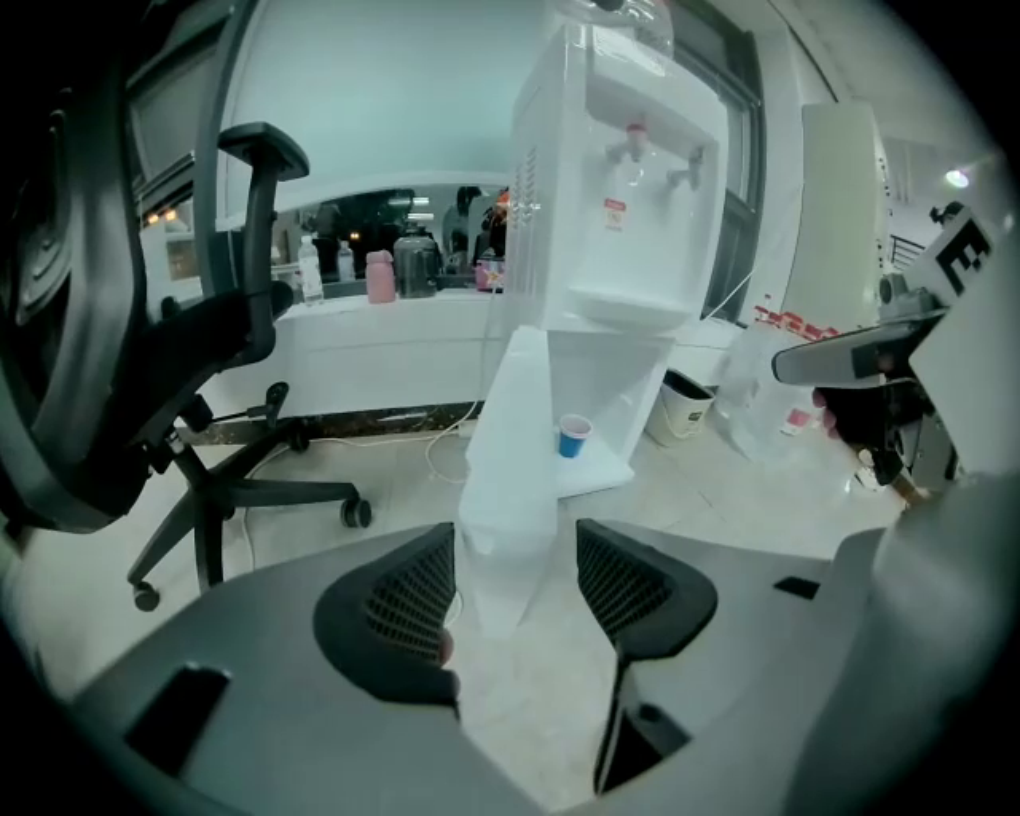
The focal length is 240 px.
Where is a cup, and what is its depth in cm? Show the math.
Position in the image: (576, 429)
Opposite edges: (574, 458), (576, 415)
Size in the image = √((576 - 574)² + (458 - 415)²) = 43 px
Physical size ≈ 10.0 cm
Depth = focal length × physical size / size in the image = 240 × 10.0 / 43 = 55.8 cm
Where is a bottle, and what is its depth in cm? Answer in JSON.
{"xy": [306, 255], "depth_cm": 51.9}
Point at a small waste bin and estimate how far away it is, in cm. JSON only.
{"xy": [681, 404], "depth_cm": 63.3}
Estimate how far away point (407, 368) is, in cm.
59.9
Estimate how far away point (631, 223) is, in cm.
27.1
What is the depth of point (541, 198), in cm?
25.5
